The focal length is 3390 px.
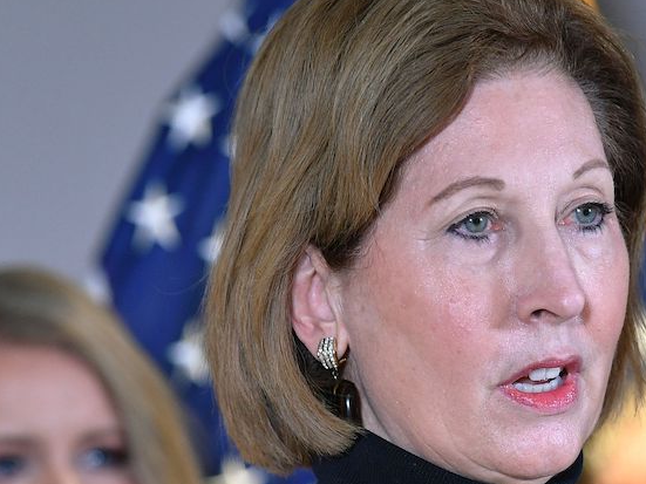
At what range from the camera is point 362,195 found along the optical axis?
3368 mm

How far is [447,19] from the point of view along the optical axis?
11.2 ft

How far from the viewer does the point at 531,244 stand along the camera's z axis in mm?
3317

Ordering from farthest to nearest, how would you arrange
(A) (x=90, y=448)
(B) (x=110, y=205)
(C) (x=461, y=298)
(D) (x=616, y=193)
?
(B) (x=110, y=205)
(A) (x=90, y=448)
(D) (x=616, y=193)
(C) (x=461, y=298)

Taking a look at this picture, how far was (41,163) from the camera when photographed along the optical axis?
754 cm

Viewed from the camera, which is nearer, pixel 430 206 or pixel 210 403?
pixel 430 206

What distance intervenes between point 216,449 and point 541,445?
3951mm

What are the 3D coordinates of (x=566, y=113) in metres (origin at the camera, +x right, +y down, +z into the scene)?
(0.25, -0.13, 3.51)

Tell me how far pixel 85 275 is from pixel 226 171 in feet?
2.21

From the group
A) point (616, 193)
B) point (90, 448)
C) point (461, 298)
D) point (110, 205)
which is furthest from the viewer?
point (110, 205)

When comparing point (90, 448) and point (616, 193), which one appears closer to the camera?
point (616, 193)

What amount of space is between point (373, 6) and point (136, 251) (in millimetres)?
3698

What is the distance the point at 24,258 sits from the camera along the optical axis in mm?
7630

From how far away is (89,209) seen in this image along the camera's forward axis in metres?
7.58

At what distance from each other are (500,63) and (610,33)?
1.03 ft

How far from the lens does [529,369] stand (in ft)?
10.9

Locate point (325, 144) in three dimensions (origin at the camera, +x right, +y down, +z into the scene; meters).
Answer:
(0.00, -0.10, 3.41)

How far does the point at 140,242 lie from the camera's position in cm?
712

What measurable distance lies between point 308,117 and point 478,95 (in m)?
0.17

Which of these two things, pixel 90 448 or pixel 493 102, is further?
pixel 90 448

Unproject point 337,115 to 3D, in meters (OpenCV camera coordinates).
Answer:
(0.01, -0.13, 3.38)

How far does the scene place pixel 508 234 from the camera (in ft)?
11.0

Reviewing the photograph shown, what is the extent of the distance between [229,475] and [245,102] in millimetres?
3594
